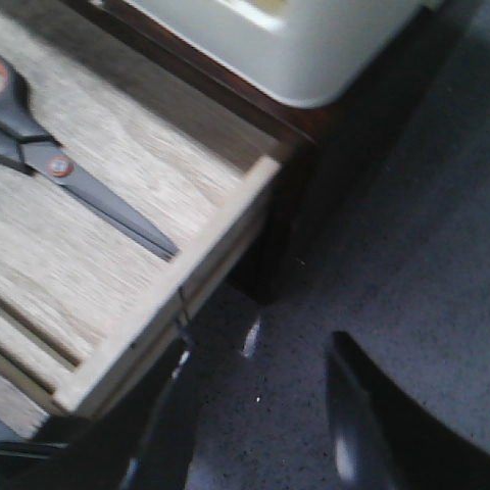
**Assuming the drawer at pixel column 54, row 310 does not move, does the gripper need to slide leftward to line up with it? True or false?**
true

**Given the location of the drawer at pixel column 54, row 310, what camera-frame translation (left/right, up/down, forward/back) would bring the scissors at pixel column 15, row 142 to it? [cm]**
3 centimeters to the right, 8 centimeters down and 3 centimeters back

